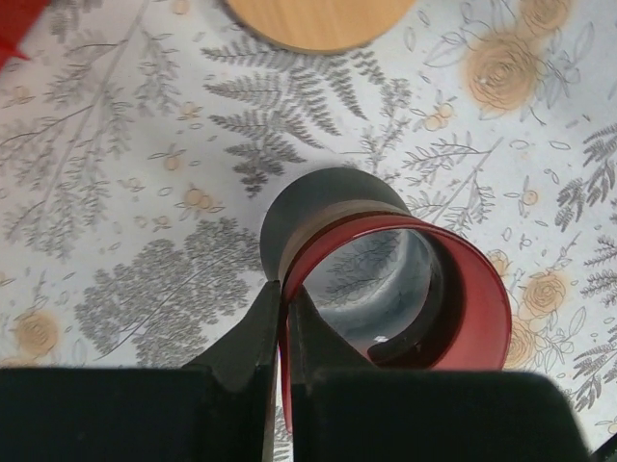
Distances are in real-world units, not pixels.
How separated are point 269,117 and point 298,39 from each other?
0.157 ft

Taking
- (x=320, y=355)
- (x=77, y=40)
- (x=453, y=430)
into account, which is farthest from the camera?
(x=77, y=40)

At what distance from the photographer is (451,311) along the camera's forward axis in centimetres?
16.7

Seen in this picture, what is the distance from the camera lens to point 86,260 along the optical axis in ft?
0.839

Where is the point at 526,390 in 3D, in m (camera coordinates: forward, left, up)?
(0.033, -0.017, -0.013)

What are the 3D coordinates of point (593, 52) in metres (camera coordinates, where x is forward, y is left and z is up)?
(0.245, -0.164, 0.103)

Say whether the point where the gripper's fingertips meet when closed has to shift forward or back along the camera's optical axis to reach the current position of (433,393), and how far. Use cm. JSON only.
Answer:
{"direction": "back", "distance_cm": 11.6}

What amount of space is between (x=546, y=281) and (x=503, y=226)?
0.048 m

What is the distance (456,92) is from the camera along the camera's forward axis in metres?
0.246

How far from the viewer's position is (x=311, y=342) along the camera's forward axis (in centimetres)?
8.8

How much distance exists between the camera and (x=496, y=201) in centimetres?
25.9

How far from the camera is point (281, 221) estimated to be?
24.5 centimetres

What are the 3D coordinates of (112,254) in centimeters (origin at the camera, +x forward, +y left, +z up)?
(25.6, 12.4, -1.5)

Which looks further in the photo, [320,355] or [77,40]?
[77,40]

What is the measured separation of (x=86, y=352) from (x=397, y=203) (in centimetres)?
22.4

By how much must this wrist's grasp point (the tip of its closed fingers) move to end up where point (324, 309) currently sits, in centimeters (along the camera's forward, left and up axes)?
(11.2, -1.8, -2.9)

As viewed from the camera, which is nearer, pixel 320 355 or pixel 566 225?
pixel 320 355

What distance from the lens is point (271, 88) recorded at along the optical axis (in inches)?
9.50

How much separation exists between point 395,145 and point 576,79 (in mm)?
112

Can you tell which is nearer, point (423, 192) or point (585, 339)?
point (423, 192)

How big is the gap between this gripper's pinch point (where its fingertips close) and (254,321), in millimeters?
48

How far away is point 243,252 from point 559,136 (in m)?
0.204

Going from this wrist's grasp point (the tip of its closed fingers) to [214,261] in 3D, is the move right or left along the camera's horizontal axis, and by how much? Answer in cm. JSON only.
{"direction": "left", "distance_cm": 5.1}

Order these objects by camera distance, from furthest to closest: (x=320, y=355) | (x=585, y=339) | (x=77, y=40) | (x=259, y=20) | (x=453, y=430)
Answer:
1. (x=585, y=339)
2. (x=77, y=40)
3. (x=259, y=20)
4. (x=320, y=355)
5. (x=453, y=430)

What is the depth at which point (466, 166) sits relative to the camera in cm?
25.4

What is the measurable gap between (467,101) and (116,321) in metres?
0.258

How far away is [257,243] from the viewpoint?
258mm
